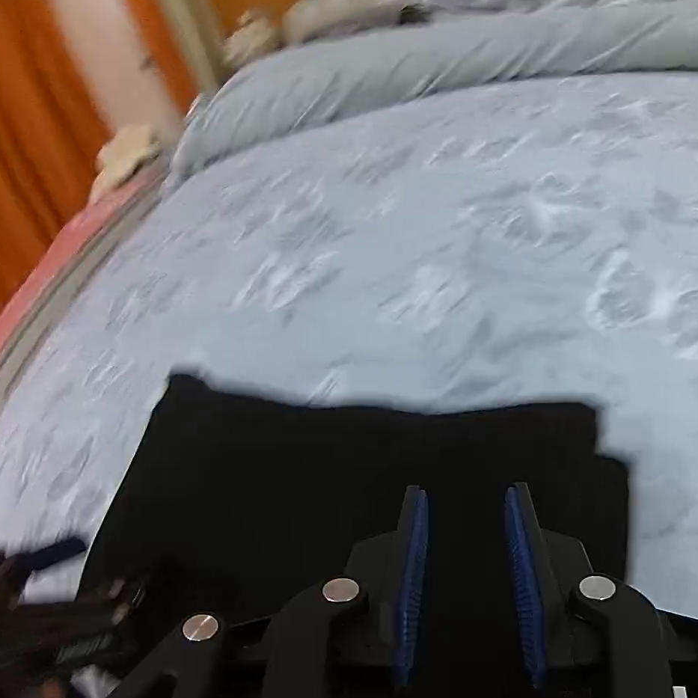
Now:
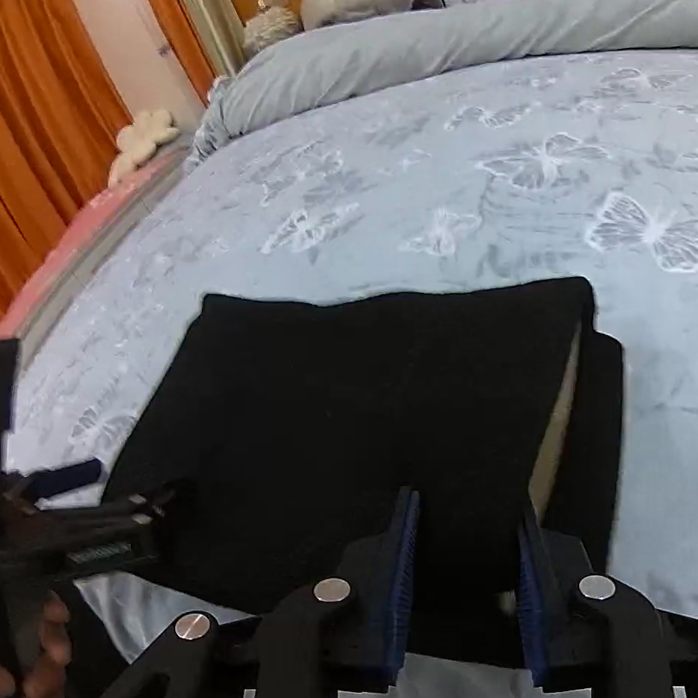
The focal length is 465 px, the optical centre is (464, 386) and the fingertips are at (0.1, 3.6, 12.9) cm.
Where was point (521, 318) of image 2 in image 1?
[516, 438]
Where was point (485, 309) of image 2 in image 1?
[475, 436]
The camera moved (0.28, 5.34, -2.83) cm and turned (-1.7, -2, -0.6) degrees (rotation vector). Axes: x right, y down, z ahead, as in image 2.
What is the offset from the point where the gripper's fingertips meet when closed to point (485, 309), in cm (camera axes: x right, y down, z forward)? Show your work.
In image 1: (475, 436)
Lens distortion: small
Corrected for the turn = (475, 436) rotated by (1.7, 2, 0.6) degrees = (491, 422)
Disparity in y = 422 − 309 = 113 px
Pixels from centre = 422 − 386 = 36 px
Depth = (focal length × move down − pixels from centre × move ahead) ÷ disparity = (465 × 5.34 − 36 × (-2.83)) ÷ 113 = (2483.1 − (-101.88)) ÷ 113 = 2584.98 ÷ 113 = 22.9 cm
Right of the camera = (x − centre x) × depth ÷ focal length = (485 − 464) × 22.9 ÷ 465 = 1.0 cm
Down from the camera = (y − centre y) × depth ÷ focal length = (309 − 386) × 22.9 ÷ 465 = -3.8 cm
Offset = (right, down, depth) − fingertips = (1.0, -3.8, 22.9) − (0.1, 3.6, 12.9) = (0.9, -7.4, 10.0) cm
Between the fingers? no
